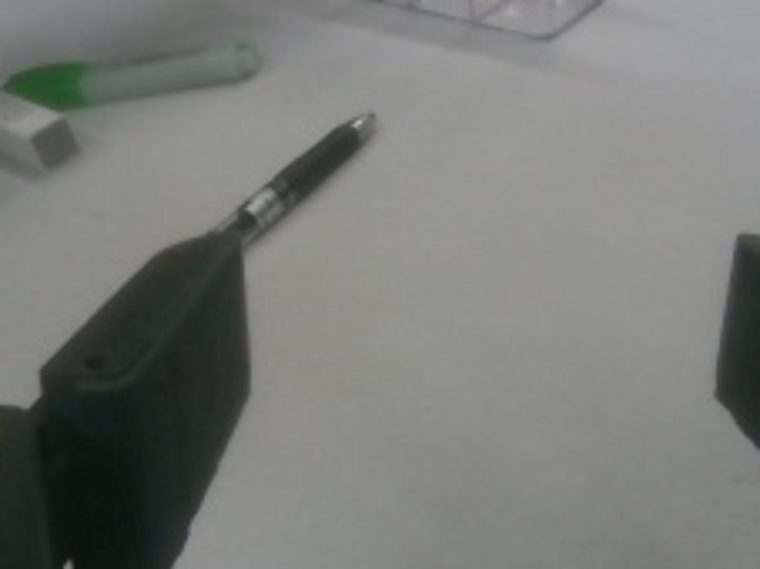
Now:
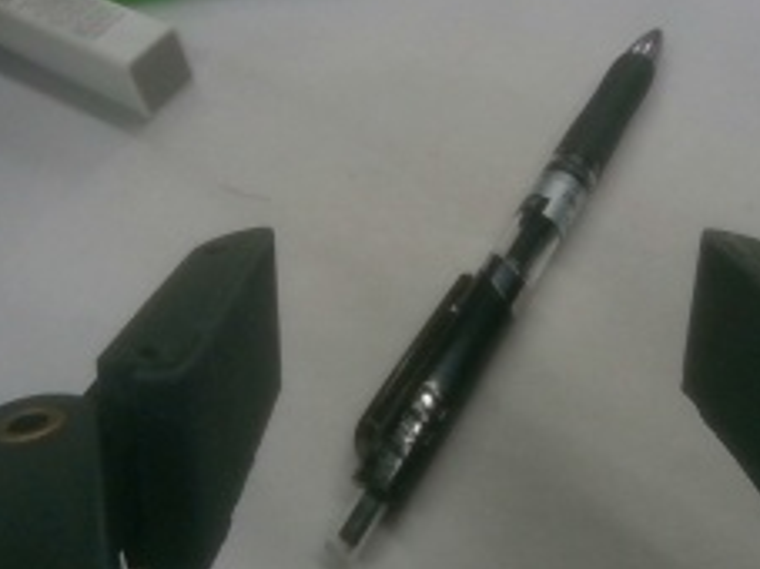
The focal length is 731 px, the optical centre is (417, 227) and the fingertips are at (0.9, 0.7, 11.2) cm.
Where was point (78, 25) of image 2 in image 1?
[6, 115]
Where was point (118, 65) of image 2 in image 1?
[24, 137]
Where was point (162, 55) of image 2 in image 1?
[54, 132]
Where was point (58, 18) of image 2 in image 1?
out of view
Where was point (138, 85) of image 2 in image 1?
[37, 151]
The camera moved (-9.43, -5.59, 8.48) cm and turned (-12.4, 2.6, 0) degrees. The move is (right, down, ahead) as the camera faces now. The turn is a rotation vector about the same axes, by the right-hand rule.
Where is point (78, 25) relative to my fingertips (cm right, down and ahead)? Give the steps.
In image 1: (6, 115)
Lens distortion: small
With the camera's turn undone = (6, 115) rotated by (12.4, -2.6, 0) degrees = (-66, -61)
Shift in x = -66 - 78 = -144 px
Pixels from centre = -66 - 417 = -483 px
Depth = (focal length · move right - pixels from centre · move ahead) / shift = (731 · (-9.43) - (-483) · 8.48) / (-144) = (-6893.33 - (-4095.84)) / (-144) = -2797.49 / (-144) = 19.4 cm
Right of the camera = (x - centre x) · depth / focal length = (78 - 417) · 19.4 / 731 = -9.0 cm
Down from the camera = (y - centre y) · depth / focal length = (25 - 227) · 19.4 / 731 = -5.4 cm
From the fingertips = (right, down, depth) - fingertips = (-9.0, -5.4, 19.4) - (0.9, 0.7, 11.2) = (-9.9, -6.1, 8.2) cm
Would the fingertips close on that exact spot? no
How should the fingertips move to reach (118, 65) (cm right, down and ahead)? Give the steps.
In image 1: (24, 137)
Lens distortion: small
With the camera's turn undone = (24, 137) rotated by (12.4, -2.6, 0) degrees = (-43, -36)
Shift in x = -43 - 118 = -161 px
Pixels from centre = -43 - 417 = -460 px
Depth = (focal length · move right - pixels from centre · move ahead) / shift = (731 · (-9.43) - (-460) · 8.48) / (-161) = (-6893.33 - (-3900.8)) / (-161) = -2992.53 / (-161) = 18.6 cm
Right of the camera = (x - centre x) · depth / focal length = (118 - 417) · 18.6 / 731 = -7.6 cm
Down from the camera = (y - centre y) · depth / focal length = (65 - 227) · 18.6 / 731 = -4.1 cm
From the fingertips = (right, down, depth) - fingertips = (-7.6, -4.1, 18.6) - (0.9, 0.7, 11.2) = (-8.5, -4.8, 7.4) cm
Would the fingertips close on that exact spot? no
